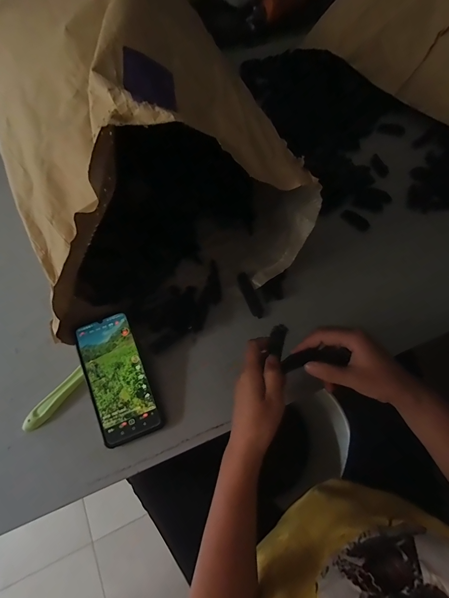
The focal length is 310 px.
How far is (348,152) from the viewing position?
60.4 centimetres

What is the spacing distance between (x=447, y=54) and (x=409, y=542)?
0.815 meters

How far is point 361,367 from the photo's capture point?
0.322 m

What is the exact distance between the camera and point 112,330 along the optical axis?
42.6 centimetres

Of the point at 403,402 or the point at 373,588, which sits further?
the point at 403,402

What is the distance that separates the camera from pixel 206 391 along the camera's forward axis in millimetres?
438

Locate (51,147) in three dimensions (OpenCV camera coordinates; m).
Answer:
(-0.206, -0.181, 0.365)

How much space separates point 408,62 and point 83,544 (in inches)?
55.07

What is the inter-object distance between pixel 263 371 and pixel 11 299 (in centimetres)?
42.8

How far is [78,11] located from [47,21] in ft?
0.180

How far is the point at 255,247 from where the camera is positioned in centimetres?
50.4

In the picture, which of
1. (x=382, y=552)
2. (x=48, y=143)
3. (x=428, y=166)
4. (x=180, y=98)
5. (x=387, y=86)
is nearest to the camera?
(x=382, y=552)

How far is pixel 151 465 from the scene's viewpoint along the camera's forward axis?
0.395 metres

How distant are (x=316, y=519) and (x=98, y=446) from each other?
296 millimetres

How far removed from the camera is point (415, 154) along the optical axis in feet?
2.065

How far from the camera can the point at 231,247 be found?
51.6cm

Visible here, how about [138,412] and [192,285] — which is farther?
[192,285]

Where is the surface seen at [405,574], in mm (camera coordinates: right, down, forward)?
(141, 215, 239)

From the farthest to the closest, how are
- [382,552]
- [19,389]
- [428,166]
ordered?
[428,166] > [19,389] > [382,552]

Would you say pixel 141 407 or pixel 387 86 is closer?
pixel 141 407

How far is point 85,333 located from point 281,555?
0.366 meters

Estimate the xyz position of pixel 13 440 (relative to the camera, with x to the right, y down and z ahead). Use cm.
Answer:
(-28.2, 19.0, 41.0)

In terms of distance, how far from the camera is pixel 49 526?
2.664 feet
